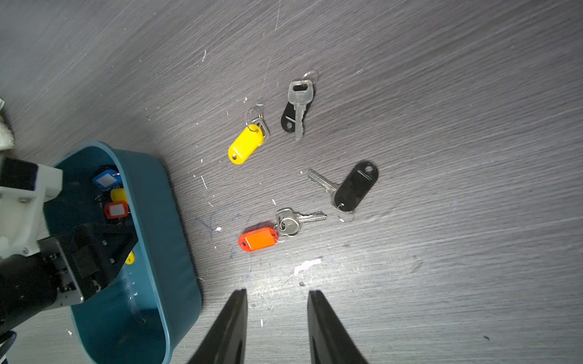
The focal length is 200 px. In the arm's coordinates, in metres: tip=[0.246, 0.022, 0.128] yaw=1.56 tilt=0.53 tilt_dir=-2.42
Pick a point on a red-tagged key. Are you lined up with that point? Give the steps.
Red-tagged key: pixel (257, 239)
Spot straight below the gripper: (328, 227)
Gap right in the picture ≈ -0.079 m
Gap up in the picture ≈ -0.019 m
Picture right, in the arm's axes = (cos(yaw), sin(yaw)) = (cos(1.56), sin(1.56)) = (0.011, 1.000)
Picture up, in the arm's axes = (-sin(yaw), cos(yaw)) = (-1.000, 0.011)
Move = gap right · picture right + gap up · picture up = -0.079 · (0.011, 1.000) + (-0.019) · (-1.000, 0.011) = (0.018, -0.079) m
Target = tip + move = (0.246, 0.022) + (0.018, -0.079) = (0.264, -0.057) m
Distance to move = √(0.018² + (-0.079)²) = 0.081 m
Lined up (within 0.02 m)? 0.081 ≥ 0.02, so no
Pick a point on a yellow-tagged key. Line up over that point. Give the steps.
Yellow-tagged key: pixel (245, 144)
Spot straight below the gripper: (328, 227)
Gap right in the picture ≈ -0.089 m
Gap up in the picture ≈ 0.079 m
Picture right, in the arm's axes = (cos(yaw), sin(yaw)) = (cos(1.56), sin(1.56)) = (0.011, 1.000)
Picture up, in the arm's axes = (-sin(yaw), cos(yaw)) = (-1.000, 0.011)
Move = gap right · picture right + gap up · picture up = -0.089 · (0.011, 1.000) + 0.079 · (-1.000, 0.011) = (-0.080, -0.088) m
Target = tip + move = (0.246, 0.022) + (-0.080, -0.088) = (0.166, -0.066) m
Distance to move = √((-0.080)² + (-0.088)²) = 0.119 m
Already lined up (within 0.02 m)? 0.119 ≥ 0.02, so no
